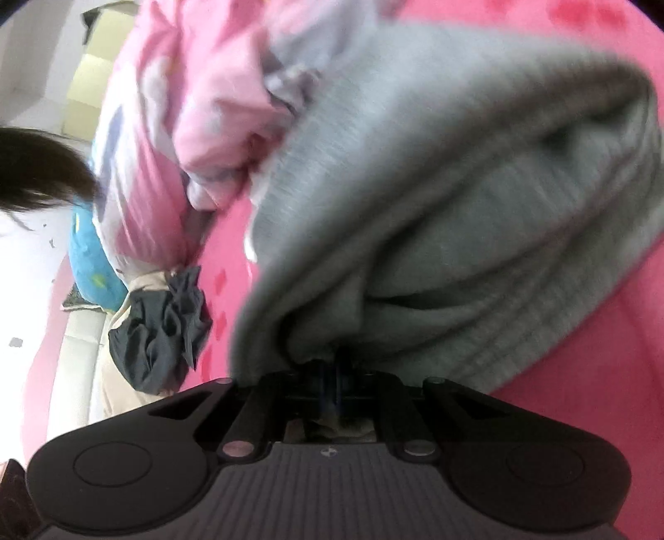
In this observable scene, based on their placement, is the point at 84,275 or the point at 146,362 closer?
the point at 146,362

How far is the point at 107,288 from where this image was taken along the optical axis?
0.71 m

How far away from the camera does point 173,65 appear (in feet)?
1.33

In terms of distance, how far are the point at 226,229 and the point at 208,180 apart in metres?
0.11

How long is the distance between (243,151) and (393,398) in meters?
0.46

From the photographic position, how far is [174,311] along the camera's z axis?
518 mm

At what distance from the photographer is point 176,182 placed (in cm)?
52.4

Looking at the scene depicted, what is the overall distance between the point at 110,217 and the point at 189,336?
0.32 meters

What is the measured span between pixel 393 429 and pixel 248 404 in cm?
3.7

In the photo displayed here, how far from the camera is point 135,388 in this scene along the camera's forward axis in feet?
1.78

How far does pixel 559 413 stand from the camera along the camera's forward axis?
0.09 metres

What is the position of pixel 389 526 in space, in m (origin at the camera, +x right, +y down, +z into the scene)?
(0.009, 0.038, 0.038)

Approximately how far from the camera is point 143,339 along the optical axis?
54.1cm

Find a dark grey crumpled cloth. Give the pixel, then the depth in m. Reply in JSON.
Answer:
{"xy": [166, 328], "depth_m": 0.513}

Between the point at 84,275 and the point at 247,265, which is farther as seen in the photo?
the point at 84,275

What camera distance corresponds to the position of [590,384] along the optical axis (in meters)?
0.09

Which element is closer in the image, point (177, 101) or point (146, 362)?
point (177, 101)

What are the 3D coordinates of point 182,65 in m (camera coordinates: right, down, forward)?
(-0.280, -0.418, 0.413)
